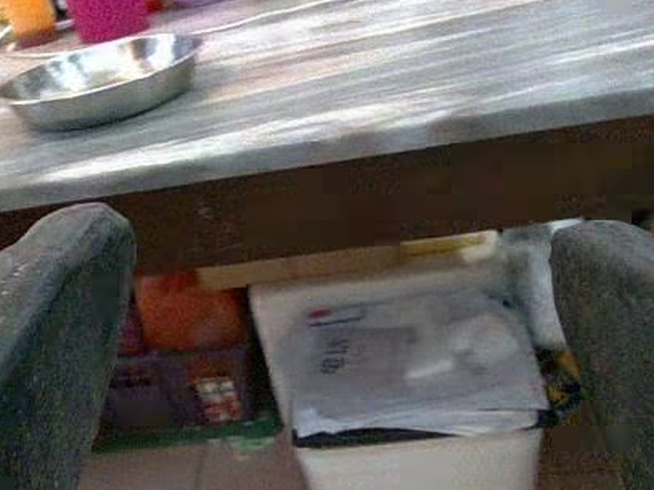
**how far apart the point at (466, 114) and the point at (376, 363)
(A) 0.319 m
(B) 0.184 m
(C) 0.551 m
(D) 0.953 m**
C

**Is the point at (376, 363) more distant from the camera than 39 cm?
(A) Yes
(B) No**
A

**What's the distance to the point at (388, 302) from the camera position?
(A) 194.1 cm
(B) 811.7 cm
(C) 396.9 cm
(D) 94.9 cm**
D

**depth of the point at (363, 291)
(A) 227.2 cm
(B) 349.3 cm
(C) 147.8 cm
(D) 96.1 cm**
D

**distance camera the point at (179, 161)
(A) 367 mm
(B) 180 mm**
A

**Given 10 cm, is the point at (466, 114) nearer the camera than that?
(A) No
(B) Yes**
A

